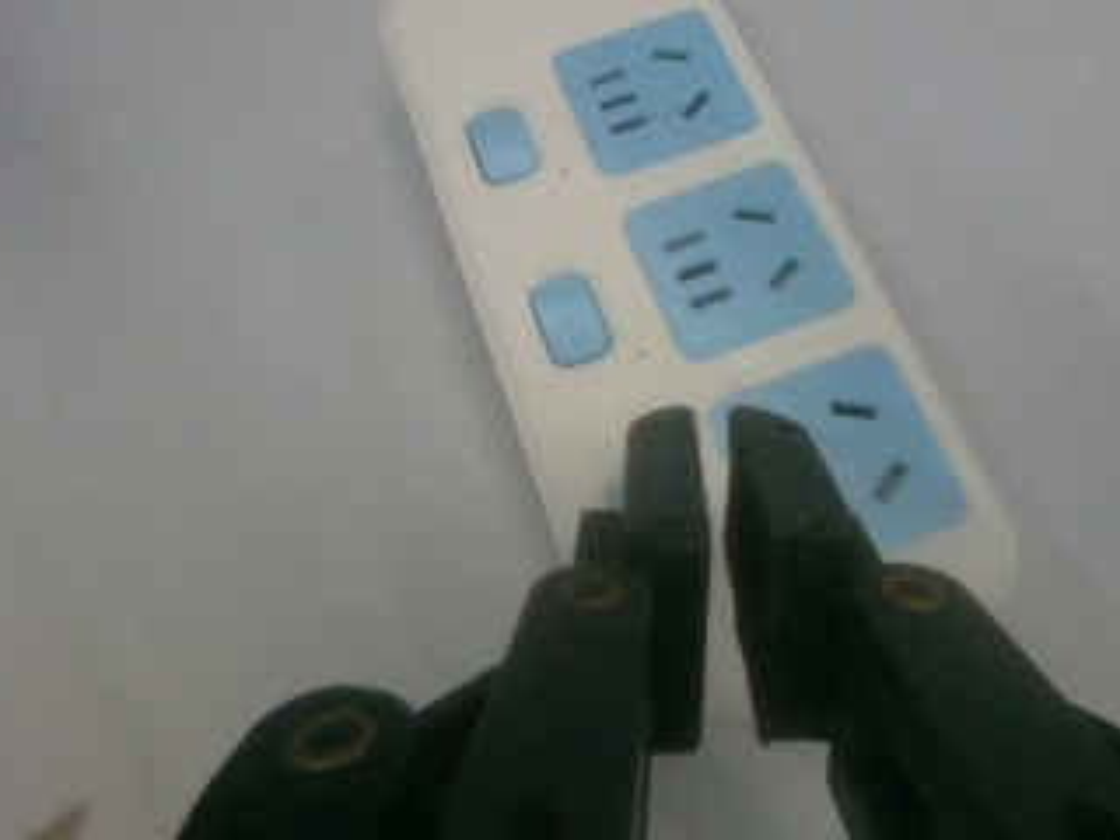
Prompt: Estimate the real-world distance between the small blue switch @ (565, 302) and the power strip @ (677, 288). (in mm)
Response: 21 mm

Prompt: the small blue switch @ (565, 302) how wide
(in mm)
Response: 11 mm

